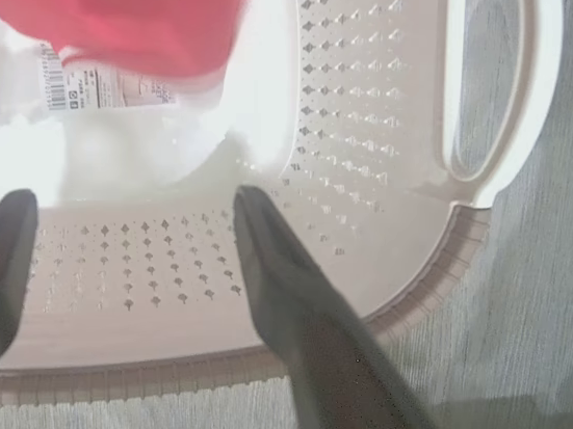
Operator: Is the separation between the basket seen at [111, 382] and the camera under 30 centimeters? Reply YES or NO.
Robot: YES
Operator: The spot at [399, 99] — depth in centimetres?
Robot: 21.8 centimeters
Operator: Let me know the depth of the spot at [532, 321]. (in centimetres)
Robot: 44.2 centimeters
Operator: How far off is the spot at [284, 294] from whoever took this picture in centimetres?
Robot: 8.4 centimeters
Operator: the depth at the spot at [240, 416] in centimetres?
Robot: 39.6 centimeters
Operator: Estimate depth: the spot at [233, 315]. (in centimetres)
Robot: 21.9 centimeters
